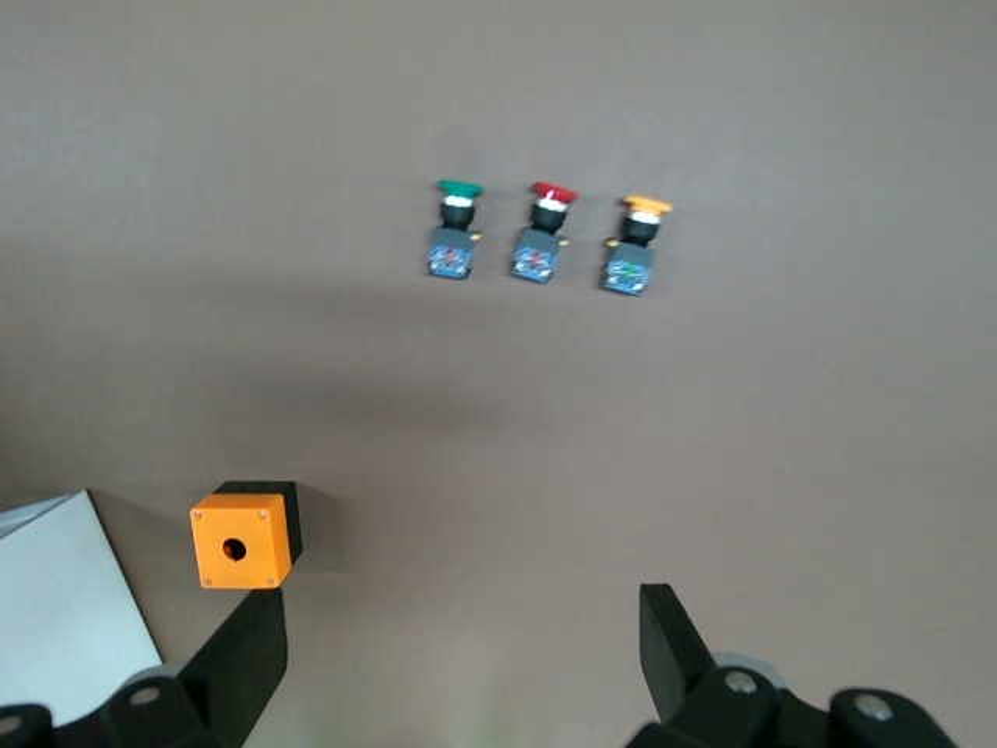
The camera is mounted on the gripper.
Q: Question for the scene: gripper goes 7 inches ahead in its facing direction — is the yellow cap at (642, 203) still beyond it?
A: Yes
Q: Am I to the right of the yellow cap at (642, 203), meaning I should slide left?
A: No
